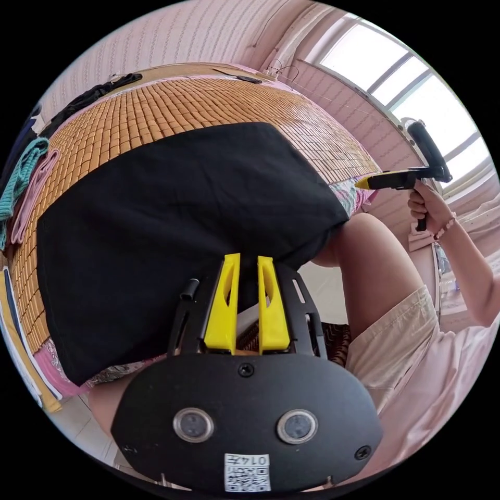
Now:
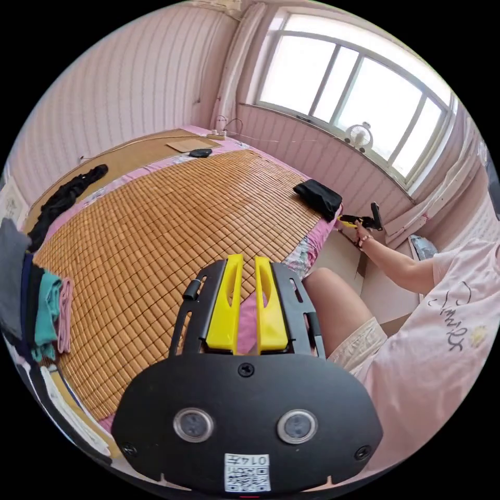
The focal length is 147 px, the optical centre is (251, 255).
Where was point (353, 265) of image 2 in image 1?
hidden
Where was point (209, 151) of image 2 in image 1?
[258, 81]
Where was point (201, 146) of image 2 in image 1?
[250, 76]
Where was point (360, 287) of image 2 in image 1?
hidden
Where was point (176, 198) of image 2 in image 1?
[217, 95]
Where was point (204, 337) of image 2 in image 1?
on the gripper
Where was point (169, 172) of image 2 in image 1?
[211, 81]
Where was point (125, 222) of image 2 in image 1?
[148, 103]
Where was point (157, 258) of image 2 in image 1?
[176, 126]
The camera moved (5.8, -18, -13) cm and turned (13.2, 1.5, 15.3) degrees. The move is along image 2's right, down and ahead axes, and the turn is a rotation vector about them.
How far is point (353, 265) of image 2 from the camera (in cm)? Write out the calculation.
Match in image 1: hidden, so can't triangulate
Depth by eye ≈ 141.0 cm
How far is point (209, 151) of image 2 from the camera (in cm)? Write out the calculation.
Match in image 1: (258, 81)
Lens distortion: too large to triangulate
Depth by eye ≈ 85.7 cm
